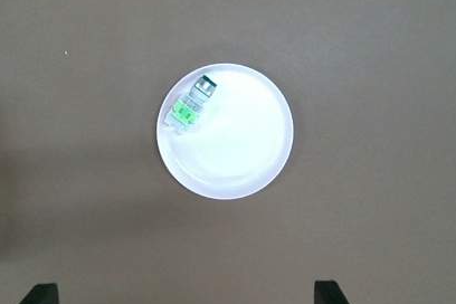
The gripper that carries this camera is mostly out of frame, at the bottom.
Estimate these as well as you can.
**Question:** How far forward of the tool tip is the plate at (x=234, y=150), along the tool axis?
**Answer:** About 17.2 in along the axis.

**Question:** The plate at (x=234, y=150), relative to the gripper: left side or right side?
**Answer:** Right, that's it.

